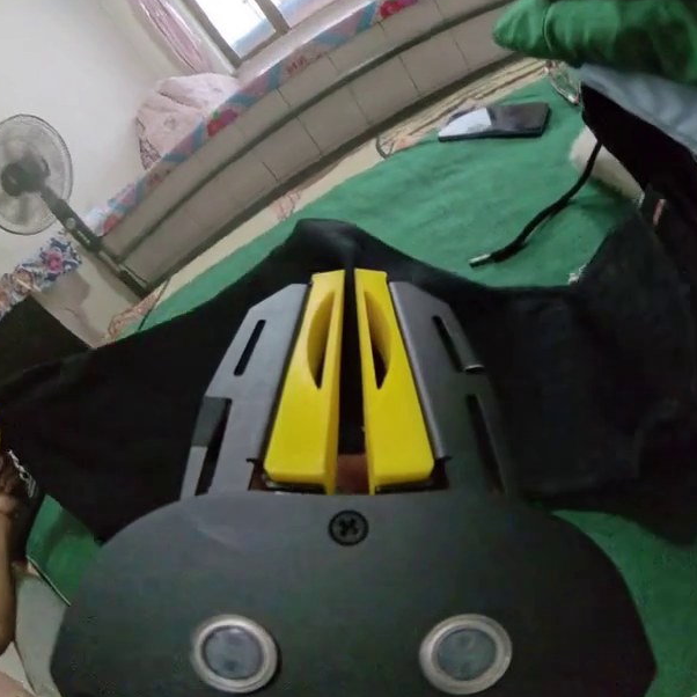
Depth-wise, of point x=233, y=41 and point x=310, y=78, the nearer is point x=310, y=78.
The depth of point x=169, y=221 is 1.346 m.
Looking through the camera, point x=278, y=403 is about 0.077 m away.
Point x=233, y=41 and point x=433, y=381 sit about 3.846 m from each other.
